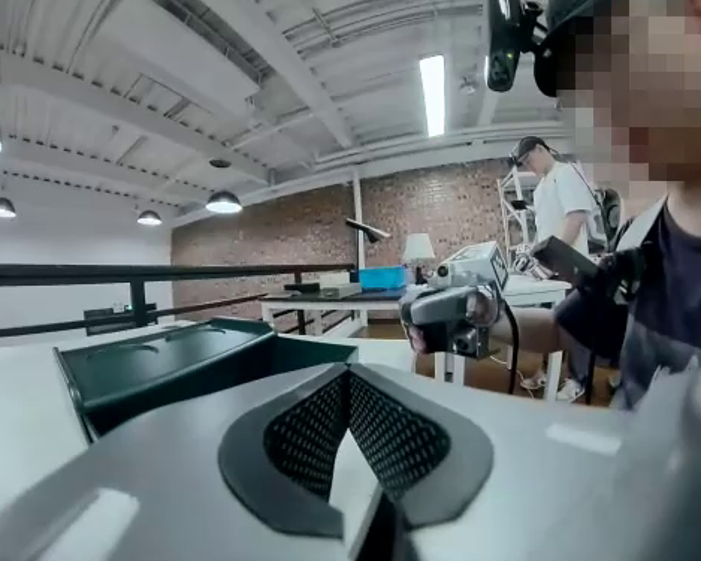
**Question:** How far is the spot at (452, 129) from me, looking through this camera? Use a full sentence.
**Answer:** From where the picture was taken, the spot at (452, 129) is about 3.04 meters away.

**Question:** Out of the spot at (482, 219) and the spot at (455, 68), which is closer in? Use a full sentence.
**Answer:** The spot at (482, 219) and the spot at (455, 68) differ in depth, and the closer of them is the spot at (455, 68).

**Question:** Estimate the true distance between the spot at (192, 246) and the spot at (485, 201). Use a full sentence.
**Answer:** The estimated distance from the spot at (485, 201) to the spot at (192, 246) is 6.20 meters.

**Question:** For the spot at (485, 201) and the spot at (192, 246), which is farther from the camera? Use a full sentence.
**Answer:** Seen from the camera, of the spot at (485, 201) and the spot at (192, 246) the further one is the spot at (192, 246).

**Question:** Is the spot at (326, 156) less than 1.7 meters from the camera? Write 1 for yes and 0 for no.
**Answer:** 0

